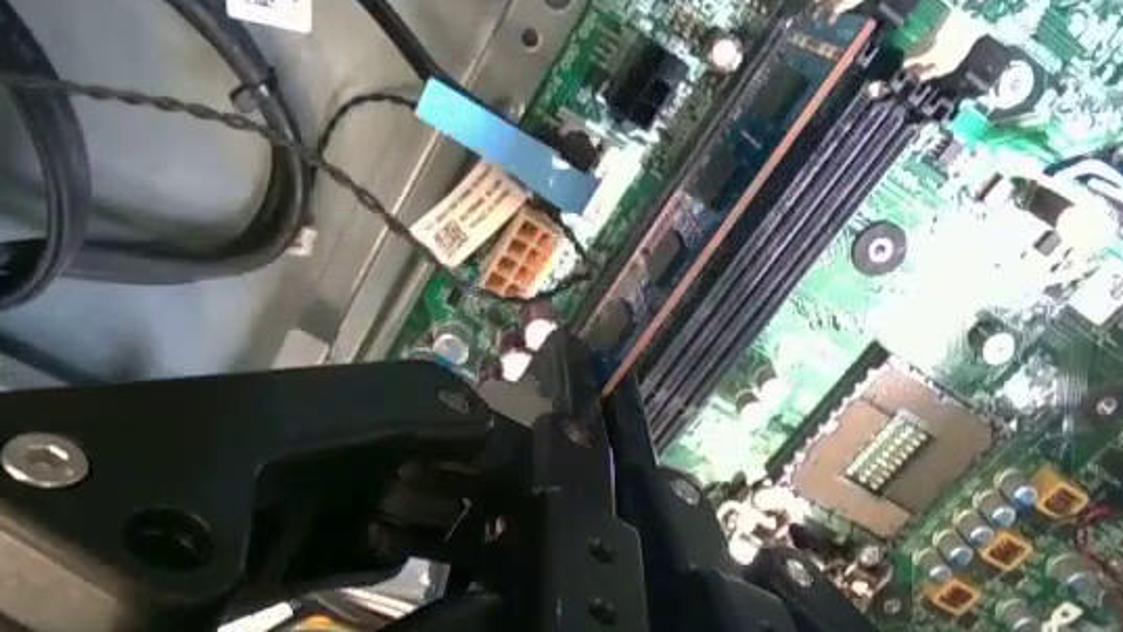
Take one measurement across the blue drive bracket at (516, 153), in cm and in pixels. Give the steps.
Actual size: about 3.5 cm
Endpoints: (423, 93), (588, 200)
Size in the image = sqrt((588 - 423)^2 + (200 - 93)^2) = 197 px
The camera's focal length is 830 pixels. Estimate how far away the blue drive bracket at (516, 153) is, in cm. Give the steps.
Distance = focal length * actual size / size in the image = 830 * 3.5 / 197 = 14.7 cm
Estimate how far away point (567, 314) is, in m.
0.177
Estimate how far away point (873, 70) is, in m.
0.154
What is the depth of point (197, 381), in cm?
8.8
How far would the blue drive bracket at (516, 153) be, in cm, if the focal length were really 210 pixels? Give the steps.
Distance = focal length * actual size / size in the image = 210 * 3.5 / 197 = 3.7 cm
